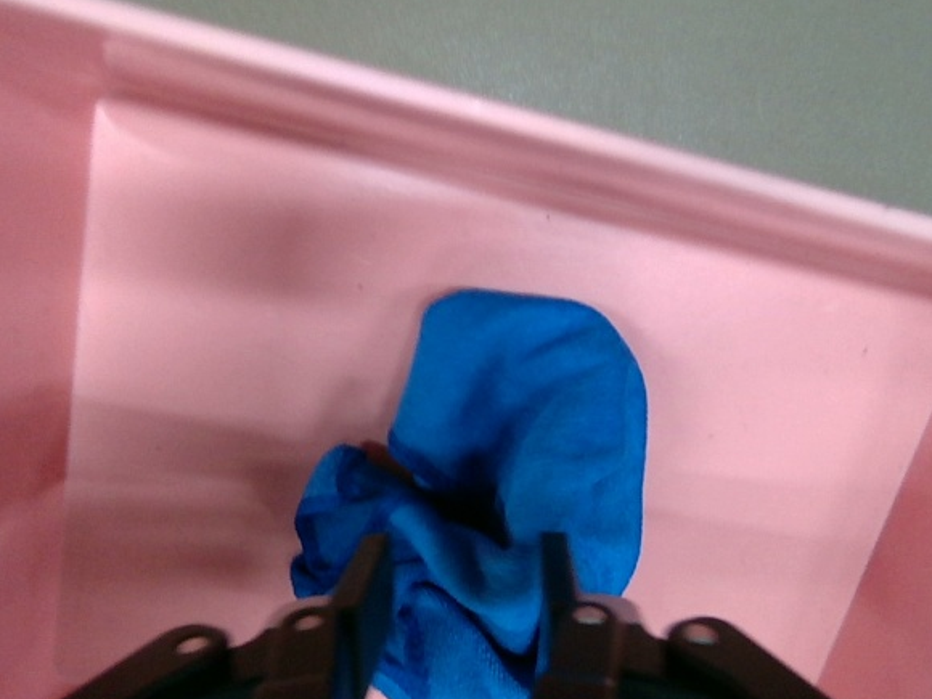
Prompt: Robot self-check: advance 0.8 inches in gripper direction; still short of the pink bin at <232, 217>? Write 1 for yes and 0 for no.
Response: 1

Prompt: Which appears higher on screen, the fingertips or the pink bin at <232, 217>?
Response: the pink bin at <232, 217>

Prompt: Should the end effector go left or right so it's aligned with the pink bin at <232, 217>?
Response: left

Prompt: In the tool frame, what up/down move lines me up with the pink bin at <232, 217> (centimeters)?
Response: 9.4 centimeters up

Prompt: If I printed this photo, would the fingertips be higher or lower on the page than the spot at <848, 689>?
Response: higher

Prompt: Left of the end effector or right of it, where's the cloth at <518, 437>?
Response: right

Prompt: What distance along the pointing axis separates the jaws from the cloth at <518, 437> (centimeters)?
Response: 4.0 centimeters

